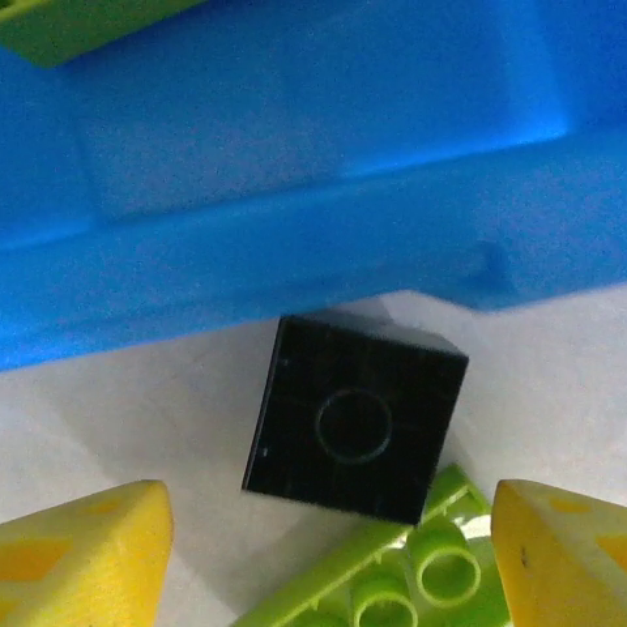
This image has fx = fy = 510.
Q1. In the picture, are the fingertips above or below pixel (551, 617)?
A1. above

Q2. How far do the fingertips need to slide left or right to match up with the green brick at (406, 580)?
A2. right 1.6 cm

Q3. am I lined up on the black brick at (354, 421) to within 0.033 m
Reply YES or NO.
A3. YES

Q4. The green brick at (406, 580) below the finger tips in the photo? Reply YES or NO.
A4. YES

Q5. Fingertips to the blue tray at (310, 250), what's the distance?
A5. 6.0 cm

